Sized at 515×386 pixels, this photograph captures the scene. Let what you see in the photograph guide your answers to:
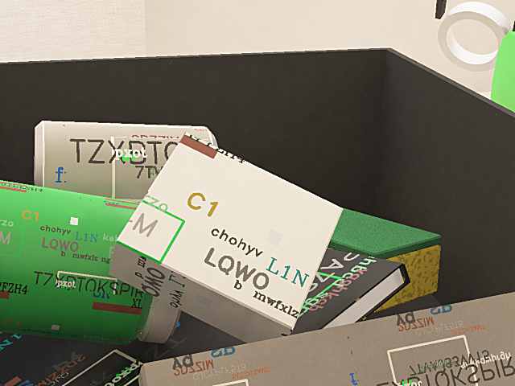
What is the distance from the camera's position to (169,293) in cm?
34.8

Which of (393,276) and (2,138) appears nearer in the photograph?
(393,276)

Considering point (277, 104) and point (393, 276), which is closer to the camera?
point (393, 276)

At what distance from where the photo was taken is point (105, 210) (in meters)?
0.377

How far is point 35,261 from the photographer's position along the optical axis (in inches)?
13.89

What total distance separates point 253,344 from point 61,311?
182 millimetres

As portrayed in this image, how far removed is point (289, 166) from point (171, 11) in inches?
107.51

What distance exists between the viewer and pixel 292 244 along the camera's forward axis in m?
0.355

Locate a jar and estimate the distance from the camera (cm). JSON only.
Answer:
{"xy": [71, 269], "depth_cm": 35.7}

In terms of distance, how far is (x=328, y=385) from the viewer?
0.666ft

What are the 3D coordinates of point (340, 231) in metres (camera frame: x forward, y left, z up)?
(0.524, -0.055, -0.025)

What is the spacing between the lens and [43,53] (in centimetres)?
200.6

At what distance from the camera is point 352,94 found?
67.4cm

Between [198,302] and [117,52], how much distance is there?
6.171ft

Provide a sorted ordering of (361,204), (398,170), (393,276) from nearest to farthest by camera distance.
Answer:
(393,276), (398,170), (361,204)

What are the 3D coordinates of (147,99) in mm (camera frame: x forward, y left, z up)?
(632, 88, 75)

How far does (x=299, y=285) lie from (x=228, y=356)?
0.477 ft

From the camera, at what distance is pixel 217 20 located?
332.4 cm
